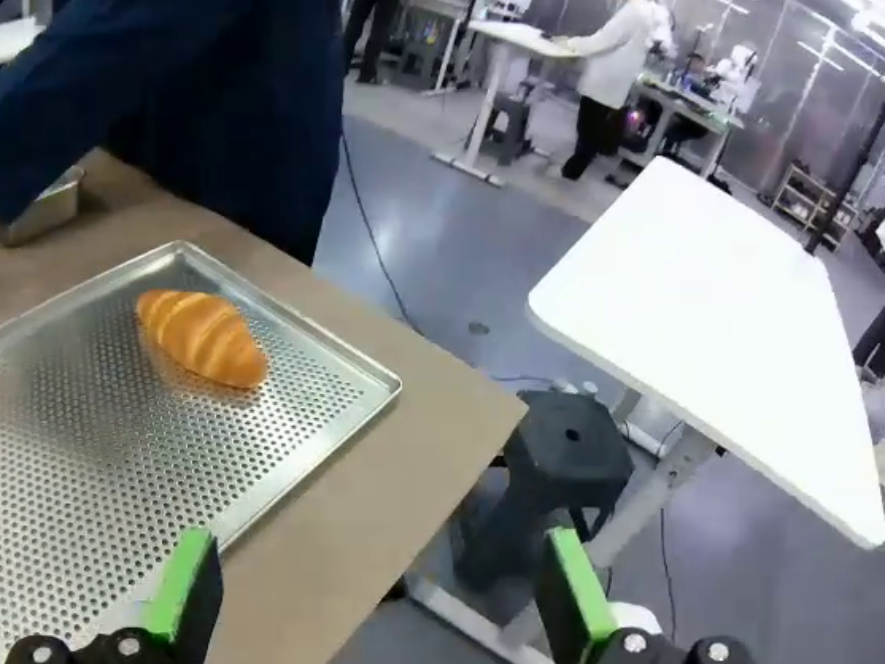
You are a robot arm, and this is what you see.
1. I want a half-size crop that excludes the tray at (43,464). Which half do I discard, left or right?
Left.
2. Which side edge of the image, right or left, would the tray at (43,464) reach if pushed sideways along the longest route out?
Right.
